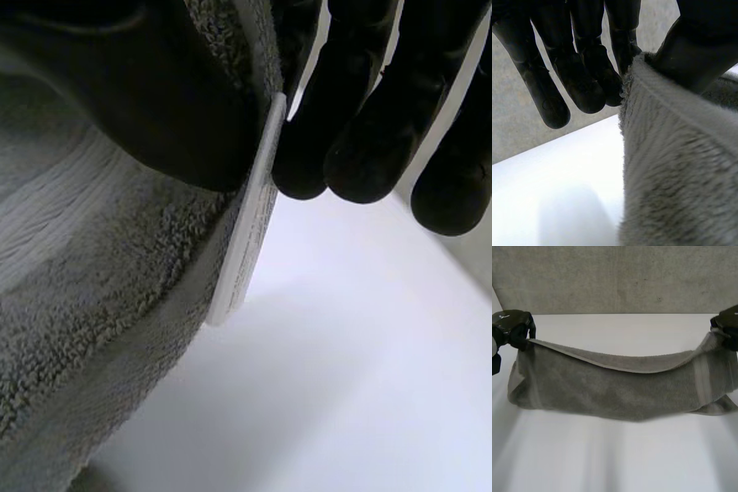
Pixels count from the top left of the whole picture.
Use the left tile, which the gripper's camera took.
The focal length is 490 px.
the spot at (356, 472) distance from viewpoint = 13 in
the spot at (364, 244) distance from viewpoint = 21 in
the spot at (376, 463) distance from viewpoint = 13 in
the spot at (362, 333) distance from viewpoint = 17 in
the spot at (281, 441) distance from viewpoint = 13 in
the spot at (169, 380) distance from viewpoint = 12 in
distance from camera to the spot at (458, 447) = 15 in
